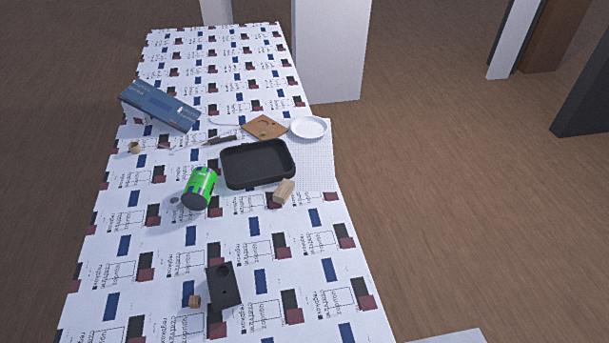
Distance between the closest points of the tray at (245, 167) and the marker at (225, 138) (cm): 6
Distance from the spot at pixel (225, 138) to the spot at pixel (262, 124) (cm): 15
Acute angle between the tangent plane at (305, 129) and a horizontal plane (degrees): 0
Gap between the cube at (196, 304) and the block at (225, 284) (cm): 2
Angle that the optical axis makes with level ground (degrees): 43
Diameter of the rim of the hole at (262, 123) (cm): 5
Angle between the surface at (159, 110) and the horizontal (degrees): 28
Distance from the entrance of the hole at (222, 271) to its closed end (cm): 1
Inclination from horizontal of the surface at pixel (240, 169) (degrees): 0
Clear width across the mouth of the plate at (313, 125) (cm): 12
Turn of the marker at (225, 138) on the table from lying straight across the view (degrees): 23
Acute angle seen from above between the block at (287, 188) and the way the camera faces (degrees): 23
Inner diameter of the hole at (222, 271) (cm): 3
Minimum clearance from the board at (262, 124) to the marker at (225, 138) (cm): 3
